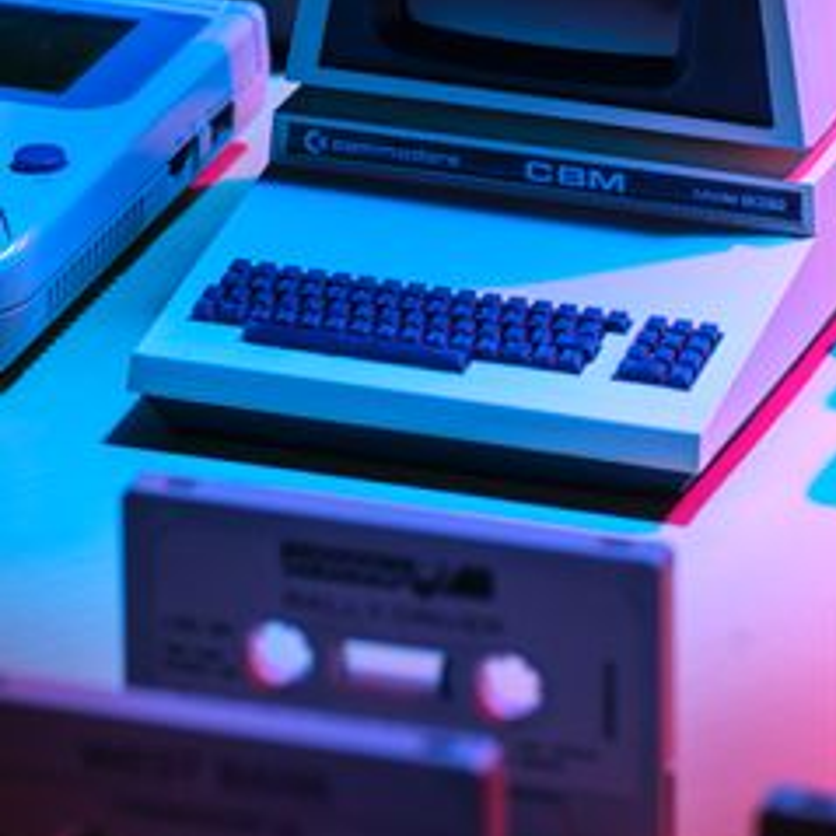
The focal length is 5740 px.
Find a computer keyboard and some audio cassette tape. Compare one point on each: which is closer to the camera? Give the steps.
Computer keyboard: pixel (445, 323), depth ≈ 112.2 cm
Audio cassette tape: pixel (428, 645), depth ≈ 99.1 cm
Compare the depths: 99.1 < 112.2
Answer: audio cassette tape
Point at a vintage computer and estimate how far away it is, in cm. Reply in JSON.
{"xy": [568, 99], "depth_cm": 116.1}
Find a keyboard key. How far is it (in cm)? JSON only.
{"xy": [358, 348], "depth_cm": 111.7}
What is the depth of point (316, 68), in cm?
117.6
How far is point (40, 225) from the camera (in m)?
1.151
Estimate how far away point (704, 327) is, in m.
1.117
